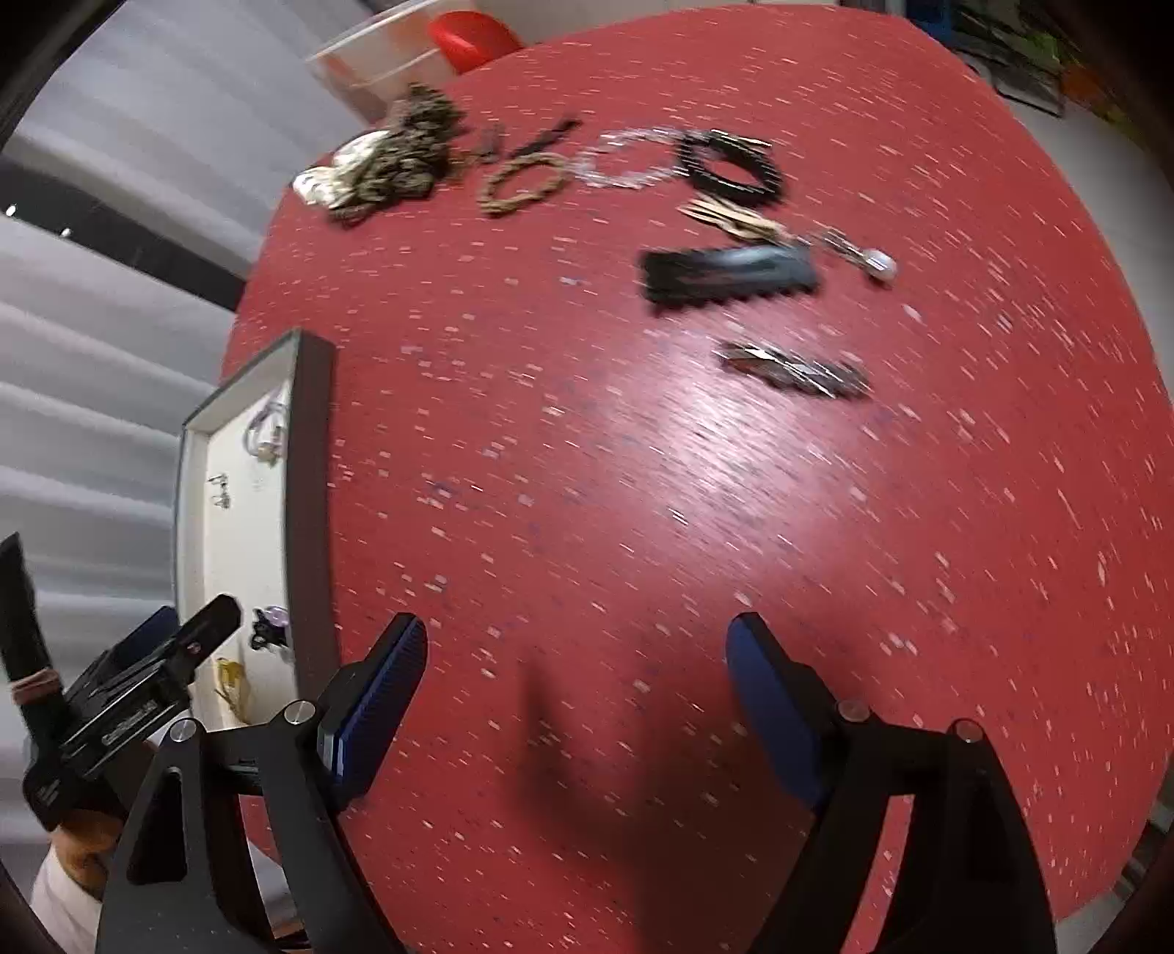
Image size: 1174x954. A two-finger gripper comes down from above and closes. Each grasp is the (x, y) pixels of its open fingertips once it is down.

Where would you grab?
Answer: [[866, 292], [885, 249]]

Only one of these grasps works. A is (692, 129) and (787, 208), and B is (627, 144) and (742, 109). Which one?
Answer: A

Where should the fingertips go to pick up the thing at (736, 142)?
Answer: [[668, 186], [776, 153]]

